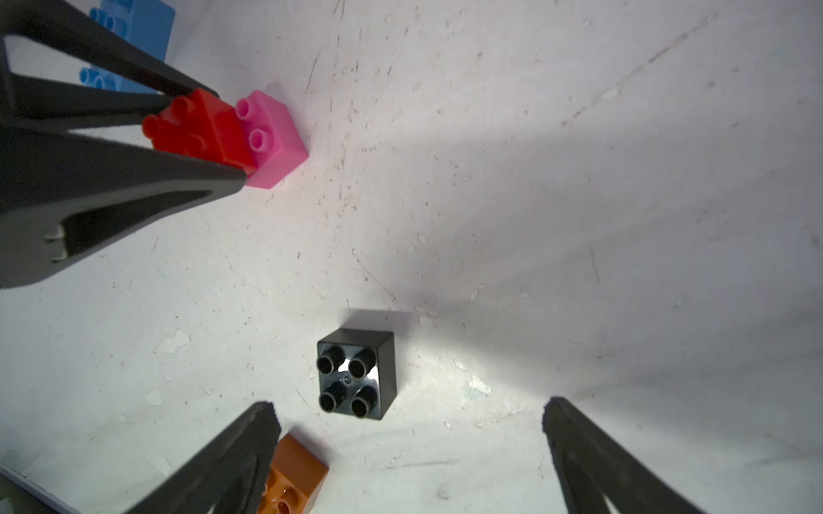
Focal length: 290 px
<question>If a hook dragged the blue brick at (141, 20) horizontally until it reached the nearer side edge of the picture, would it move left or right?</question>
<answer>left</answer>
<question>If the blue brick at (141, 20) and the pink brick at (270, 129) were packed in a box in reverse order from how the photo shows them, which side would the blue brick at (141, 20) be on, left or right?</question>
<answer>right</answer>
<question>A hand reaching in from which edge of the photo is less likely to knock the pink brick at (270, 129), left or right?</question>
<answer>right</answer>
